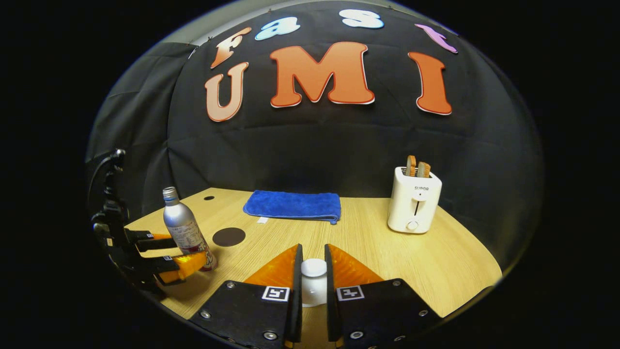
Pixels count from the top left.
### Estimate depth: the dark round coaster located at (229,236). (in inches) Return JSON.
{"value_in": 13.0}

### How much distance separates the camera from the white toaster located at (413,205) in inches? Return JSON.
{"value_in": 11.3}

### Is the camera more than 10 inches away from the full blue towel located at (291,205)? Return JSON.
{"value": true}

